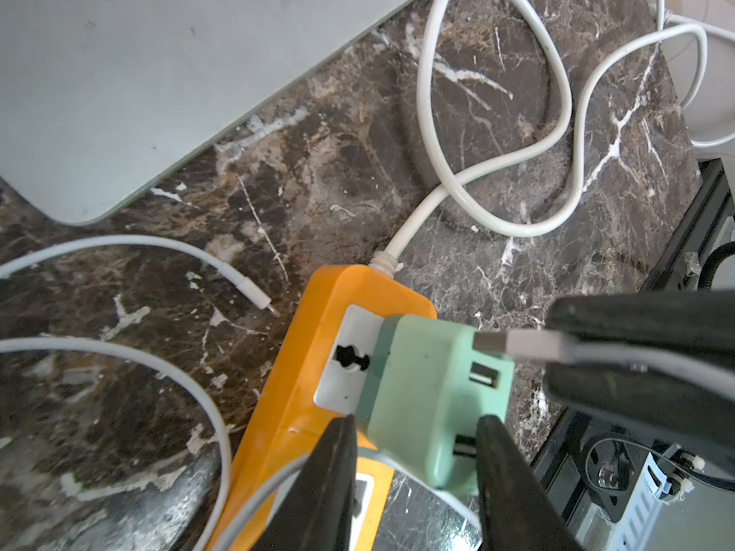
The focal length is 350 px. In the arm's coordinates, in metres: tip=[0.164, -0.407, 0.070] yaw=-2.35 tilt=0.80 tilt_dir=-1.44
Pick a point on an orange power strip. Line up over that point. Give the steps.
Orange power strip: at (290, 401)
Spot straight below the gripper: (411, 435)
Error right in the image: about -0.025 m
Error up in the image: about 0.004 m
Image right, in the arm's axes = (cos(yaw), sin(yaw)) = (cos(-2.35), sin(-2.35)) = (-0.703, -0.711)
Image up, in the arm's axes = (-sin(yaw), cos(yaw)) = (0.711, -0.703)
Move = error right * image right + error up * image up = -0.025 * (-0.703, -0.711) + 0.004 * (0.711, -0.703) = (0.020, 0.015) m
Goal = tip + move = (0.164, -0.407) + (0.020, 0.015) = (0.184, -0.392) m
Distance to move = sqrt(0.020^2 + 0.015^2) = 0.025 m
Lined up to begin with (within 0.02 m)? 0.025 >= 0.02, so no
